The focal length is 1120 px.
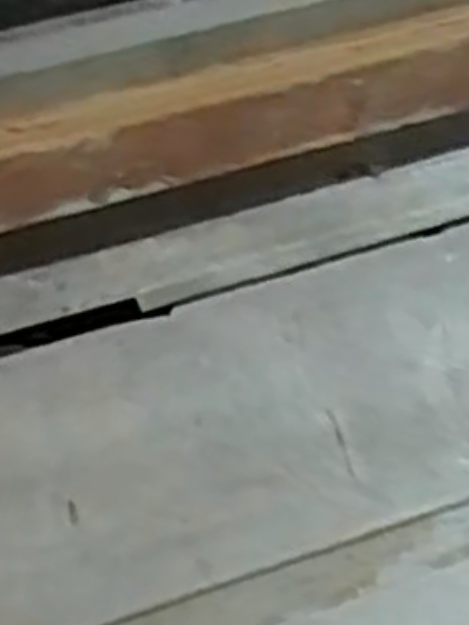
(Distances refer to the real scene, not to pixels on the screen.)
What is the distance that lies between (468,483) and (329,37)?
0.188m

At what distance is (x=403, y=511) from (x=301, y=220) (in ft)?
0.430

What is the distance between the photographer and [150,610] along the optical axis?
43.9 centimetres

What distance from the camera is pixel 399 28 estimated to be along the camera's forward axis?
18.39 inches

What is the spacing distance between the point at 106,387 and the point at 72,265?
57 mm

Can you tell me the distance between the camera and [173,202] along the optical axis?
0.499 m

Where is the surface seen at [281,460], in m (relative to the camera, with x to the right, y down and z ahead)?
(0.018, 0.058, 0.461)

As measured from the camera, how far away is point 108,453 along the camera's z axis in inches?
17.94

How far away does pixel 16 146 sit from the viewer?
0.438 m

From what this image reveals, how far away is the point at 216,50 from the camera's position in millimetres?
449

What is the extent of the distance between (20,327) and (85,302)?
0.029m

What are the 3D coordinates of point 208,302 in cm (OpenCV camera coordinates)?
(-1.2, -0.5, 48.5)

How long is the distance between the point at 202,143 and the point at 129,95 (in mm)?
47

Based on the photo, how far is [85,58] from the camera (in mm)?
432

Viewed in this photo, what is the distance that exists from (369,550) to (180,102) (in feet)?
0.634

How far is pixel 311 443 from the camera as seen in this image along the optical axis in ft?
1.520

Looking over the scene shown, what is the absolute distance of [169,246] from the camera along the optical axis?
49.4cm

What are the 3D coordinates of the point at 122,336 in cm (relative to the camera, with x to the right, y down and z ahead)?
(-4.8, 1.0, 47.6)

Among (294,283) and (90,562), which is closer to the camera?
(90,562)
